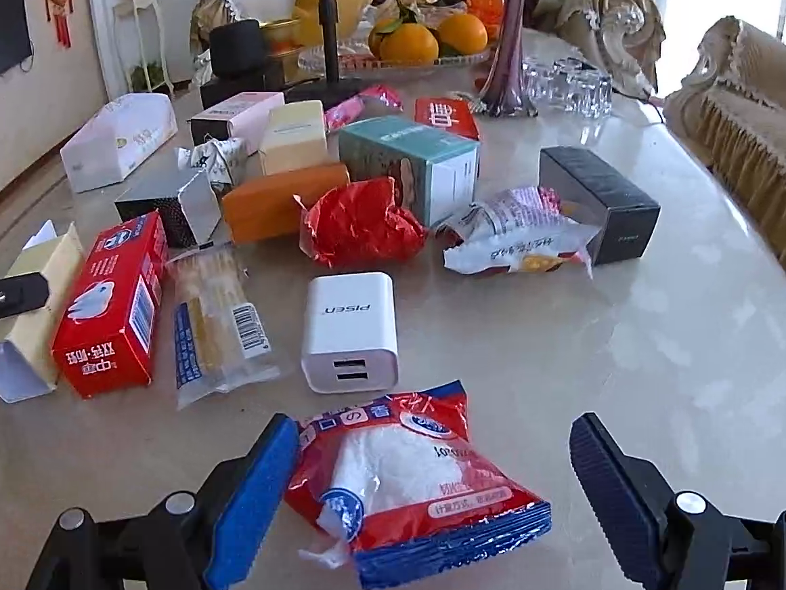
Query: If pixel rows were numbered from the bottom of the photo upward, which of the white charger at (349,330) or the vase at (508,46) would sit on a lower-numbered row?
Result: the white charger
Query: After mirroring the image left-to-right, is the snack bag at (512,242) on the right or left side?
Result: left
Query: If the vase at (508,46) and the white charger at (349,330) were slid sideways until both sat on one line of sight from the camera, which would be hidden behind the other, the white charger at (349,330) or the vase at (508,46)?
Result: the vase
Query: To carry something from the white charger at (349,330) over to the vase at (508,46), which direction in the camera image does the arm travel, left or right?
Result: right
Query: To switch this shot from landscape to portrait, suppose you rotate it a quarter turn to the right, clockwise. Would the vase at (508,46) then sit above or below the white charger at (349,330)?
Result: below
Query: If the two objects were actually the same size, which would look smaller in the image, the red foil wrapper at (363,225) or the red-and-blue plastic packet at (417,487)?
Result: the red foil wrapper
